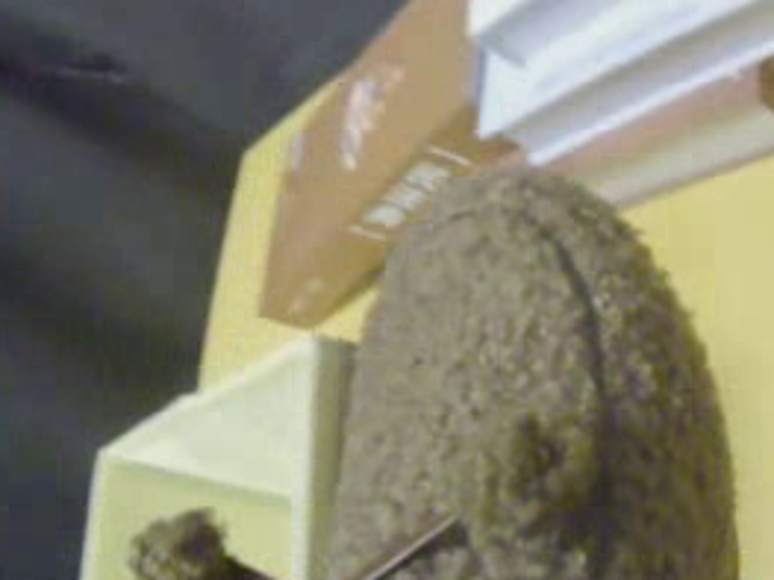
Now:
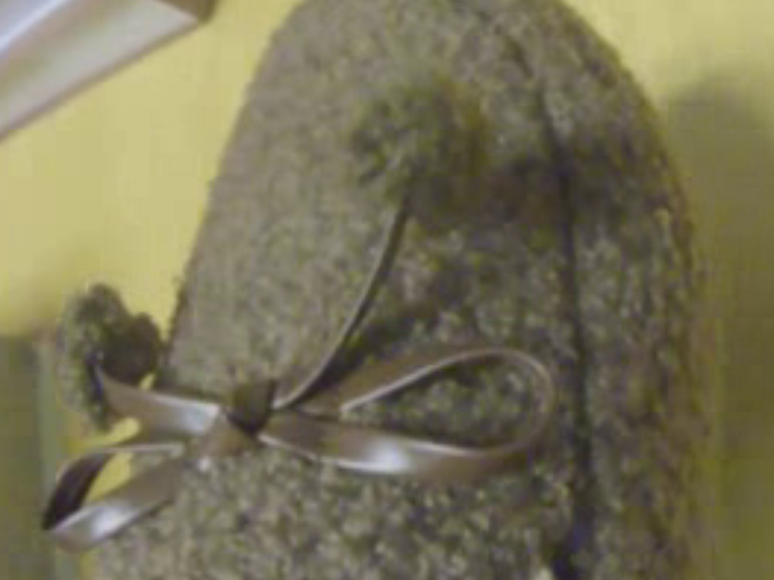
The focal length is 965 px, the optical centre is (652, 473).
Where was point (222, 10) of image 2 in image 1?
out of view
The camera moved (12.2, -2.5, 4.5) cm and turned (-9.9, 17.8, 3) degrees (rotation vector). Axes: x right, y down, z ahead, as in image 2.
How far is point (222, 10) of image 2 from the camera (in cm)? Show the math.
Match in image 1: out of view, so can't triangulate
Estimated depth ≈ 32.6 cm
